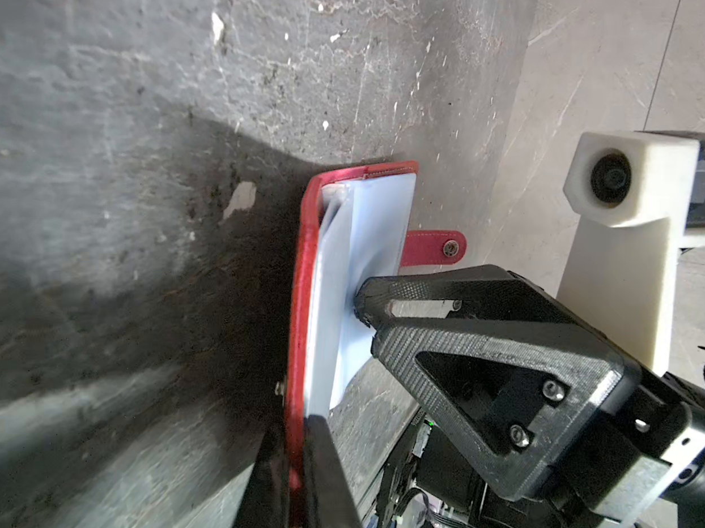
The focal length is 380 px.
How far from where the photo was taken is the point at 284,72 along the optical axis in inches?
3.97

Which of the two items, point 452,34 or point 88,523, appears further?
point 452,34

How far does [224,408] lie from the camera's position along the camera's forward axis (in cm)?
11.4

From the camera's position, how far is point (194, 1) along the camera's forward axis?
0.069 metres

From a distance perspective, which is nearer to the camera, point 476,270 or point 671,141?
point 671,141

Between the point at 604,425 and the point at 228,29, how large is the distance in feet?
0.574

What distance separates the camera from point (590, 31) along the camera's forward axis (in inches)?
25.18

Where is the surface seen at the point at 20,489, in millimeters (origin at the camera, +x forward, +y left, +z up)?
(64, 60, -38)

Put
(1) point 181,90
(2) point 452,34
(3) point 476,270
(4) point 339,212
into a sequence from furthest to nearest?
(2) point 452,34 → (3) point 476,270 → (4) point 339,212 → (1) point 181,90

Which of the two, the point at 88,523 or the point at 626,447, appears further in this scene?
the point at 626,447

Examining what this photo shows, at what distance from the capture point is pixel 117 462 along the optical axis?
0.270 ft

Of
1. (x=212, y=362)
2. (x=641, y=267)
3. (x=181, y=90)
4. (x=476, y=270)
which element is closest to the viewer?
(x=181, y=90)

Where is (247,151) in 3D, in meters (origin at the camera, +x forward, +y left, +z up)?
(0.095, 0.028, 0.028)

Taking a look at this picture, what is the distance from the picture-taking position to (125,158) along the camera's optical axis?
2.56 inches

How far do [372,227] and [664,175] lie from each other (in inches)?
3.97

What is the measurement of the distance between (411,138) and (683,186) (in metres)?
0.112

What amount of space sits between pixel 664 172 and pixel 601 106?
60.9 centimetres

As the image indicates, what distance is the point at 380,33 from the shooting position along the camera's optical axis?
148mm

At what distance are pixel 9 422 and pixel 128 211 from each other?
0.128ft

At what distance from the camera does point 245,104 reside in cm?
9.0

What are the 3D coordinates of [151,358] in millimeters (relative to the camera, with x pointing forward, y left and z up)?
(84, 46, -20)

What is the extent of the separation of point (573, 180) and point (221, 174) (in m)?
0.158

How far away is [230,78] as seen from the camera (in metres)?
0.084
